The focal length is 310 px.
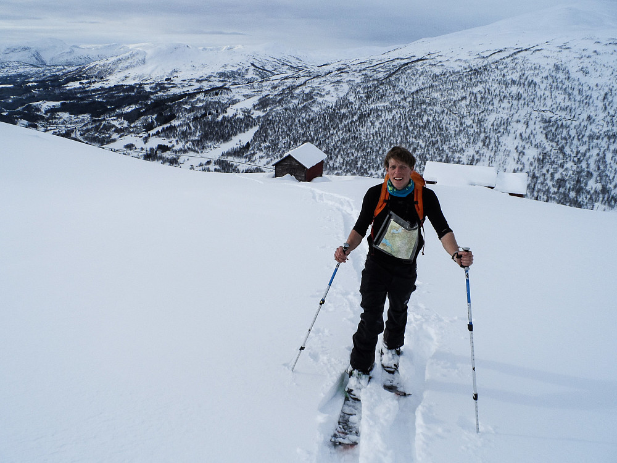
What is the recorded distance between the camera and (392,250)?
276 centimetres

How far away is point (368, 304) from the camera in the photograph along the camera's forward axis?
2.87 meters

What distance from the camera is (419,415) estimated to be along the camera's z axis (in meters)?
2.55

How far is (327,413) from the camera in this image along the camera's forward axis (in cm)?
253

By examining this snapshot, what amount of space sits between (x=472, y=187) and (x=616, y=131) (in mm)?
94892

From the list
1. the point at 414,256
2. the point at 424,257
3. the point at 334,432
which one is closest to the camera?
the point at 334,432

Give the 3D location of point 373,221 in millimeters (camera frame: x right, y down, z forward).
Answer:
(605, -89, 2844)

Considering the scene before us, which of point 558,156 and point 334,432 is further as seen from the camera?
point 558,156

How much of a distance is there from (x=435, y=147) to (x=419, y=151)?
508 cm

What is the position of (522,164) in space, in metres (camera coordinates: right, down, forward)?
(50.50, -15.81, 72.31)

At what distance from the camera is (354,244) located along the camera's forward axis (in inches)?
114

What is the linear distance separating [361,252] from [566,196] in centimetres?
7231

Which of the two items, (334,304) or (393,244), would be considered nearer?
(393,244)

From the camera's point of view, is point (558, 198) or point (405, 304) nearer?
point (405, 304)

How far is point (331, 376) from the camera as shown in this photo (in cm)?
292

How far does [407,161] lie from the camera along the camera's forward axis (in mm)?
2609

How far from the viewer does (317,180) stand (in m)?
32.6

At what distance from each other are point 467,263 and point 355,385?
147 cm

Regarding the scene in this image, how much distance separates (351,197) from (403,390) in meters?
9.67

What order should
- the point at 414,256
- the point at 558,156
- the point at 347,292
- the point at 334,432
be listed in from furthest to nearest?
1. the point at 558,156
2. the point at 347,292
3. the point at 414,256
4. the point at 334,432

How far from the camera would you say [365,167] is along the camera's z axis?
71.3 meters

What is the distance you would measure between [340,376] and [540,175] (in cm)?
8386

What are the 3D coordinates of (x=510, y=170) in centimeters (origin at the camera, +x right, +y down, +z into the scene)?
(4749, -1443, 7194)
